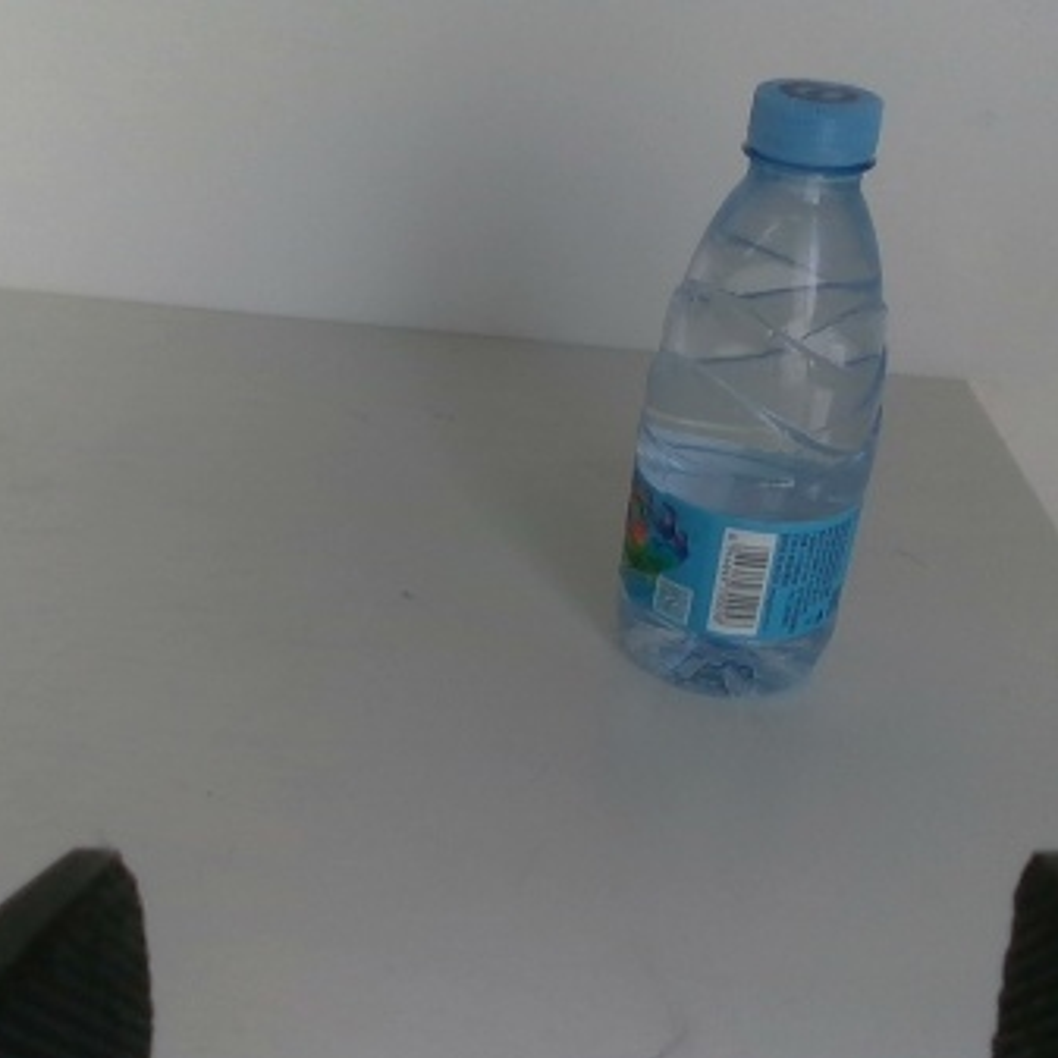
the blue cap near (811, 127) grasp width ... 2 centimeters
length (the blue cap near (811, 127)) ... 3 centimeters
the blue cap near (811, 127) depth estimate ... 34 centimeters
